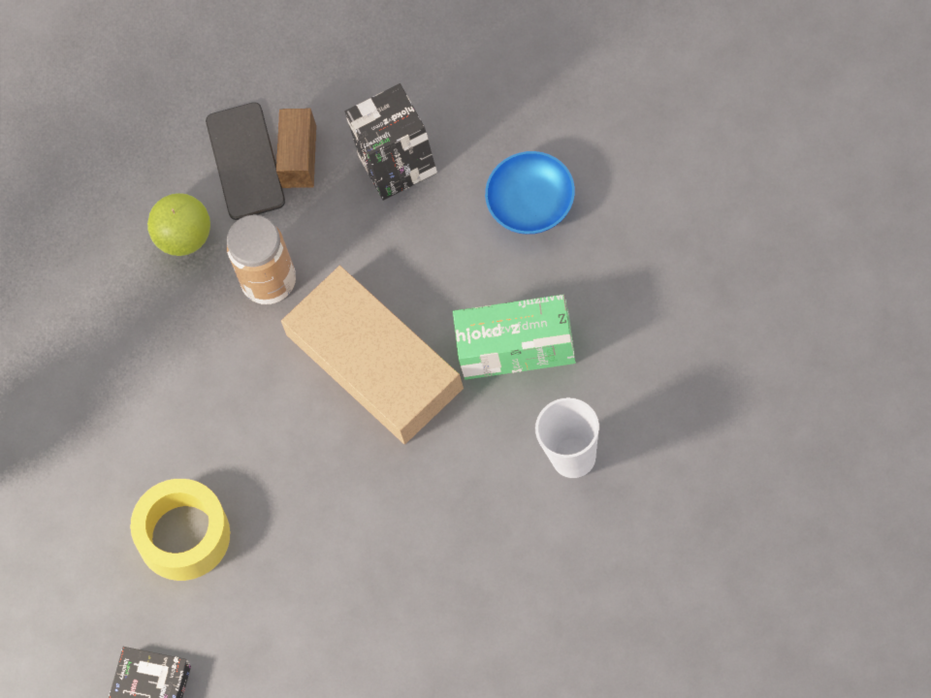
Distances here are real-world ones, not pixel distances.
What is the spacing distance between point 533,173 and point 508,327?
23.6cm

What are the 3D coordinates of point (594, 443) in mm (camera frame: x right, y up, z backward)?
(150, -110, -4640)

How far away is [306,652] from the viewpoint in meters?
4.676

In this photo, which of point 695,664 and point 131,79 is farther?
point 131,79

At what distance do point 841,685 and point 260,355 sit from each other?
81.2 centimetres

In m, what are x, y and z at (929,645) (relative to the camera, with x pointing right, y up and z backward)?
(0.535, -0.341, -4.601)

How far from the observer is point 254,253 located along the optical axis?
4732mm

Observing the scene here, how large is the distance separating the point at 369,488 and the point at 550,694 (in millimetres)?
338

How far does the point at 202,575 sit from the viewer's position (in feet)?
15.498

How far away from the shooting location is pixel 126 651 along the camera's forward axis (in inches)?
183.73

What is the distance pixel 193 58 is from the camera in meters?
4.981

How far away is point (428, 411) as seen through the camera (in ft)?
15.557

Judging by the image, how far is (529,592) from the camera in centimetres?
467.5

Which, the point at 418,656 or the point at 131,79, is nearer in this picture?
the point at 418,656

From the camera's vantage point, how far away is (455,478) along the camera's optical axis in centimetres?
473.8

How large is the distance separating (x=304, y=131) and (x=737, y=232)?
21.34 inches

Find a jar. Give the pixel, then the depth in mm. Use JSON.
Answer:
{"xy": [261, 259], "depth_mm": 4729}

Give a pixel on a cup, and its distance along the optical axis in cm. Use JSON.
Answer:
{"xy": [568, 435], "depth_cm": 473.0}
